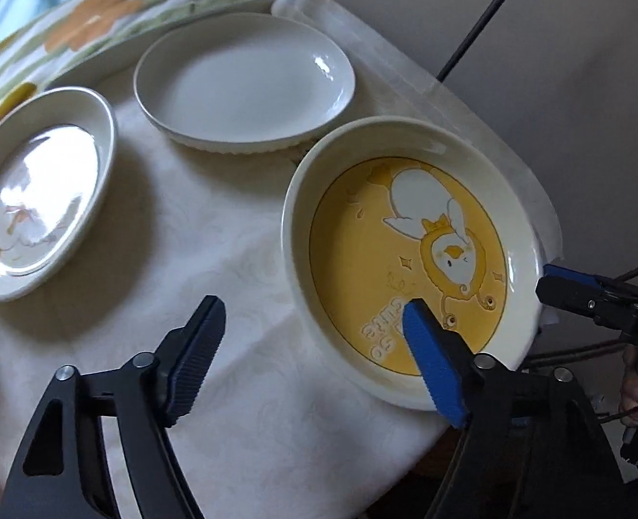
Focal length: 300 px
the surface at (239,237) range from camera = 18 cm.
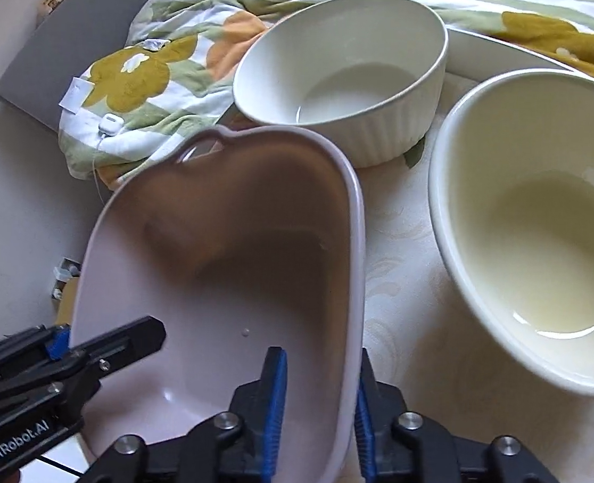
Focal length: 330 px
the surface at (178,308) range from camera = 19 cm.
